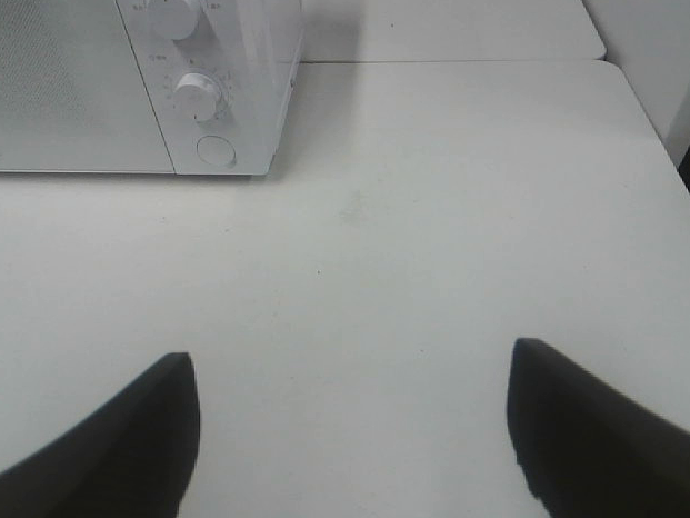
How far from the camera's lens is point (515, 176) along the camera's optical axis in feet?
1.836

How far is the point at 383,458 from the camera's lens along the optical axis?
1.206ft

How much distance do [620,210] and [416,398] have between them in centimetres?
28.7

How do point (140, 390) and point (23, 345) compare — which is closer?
point (140, 390)

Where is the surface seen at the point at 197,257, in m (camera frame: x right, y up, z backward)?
(-0.129, 0.002, -0.483)

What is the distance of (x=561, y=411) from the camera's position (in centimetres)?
10.1

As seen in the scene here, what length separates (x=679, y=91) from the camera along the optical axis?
21.15 inches

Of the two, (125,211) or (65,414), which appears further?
(125,211)

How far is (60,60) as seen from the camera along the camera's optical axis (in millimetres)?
463

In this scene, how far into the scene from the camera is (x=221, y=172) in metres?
0.536

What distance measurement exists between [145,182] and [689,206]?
0.525 meters

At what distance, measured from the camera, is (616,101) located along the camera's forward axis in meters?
0.652

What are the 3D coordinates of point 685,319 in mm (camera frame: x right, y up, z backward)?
(268, -47, -445)

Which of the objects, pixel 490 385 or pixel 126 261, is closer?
pixel 490 385

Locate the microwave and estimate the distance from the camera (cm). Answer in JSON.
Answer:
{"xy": [131, 82], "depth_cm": 47.3}

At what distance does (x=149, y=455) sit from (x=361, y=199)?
1.457 ft

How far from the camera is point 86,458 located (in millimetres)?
77

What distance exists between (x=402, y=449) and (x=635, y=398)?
0.558 ft
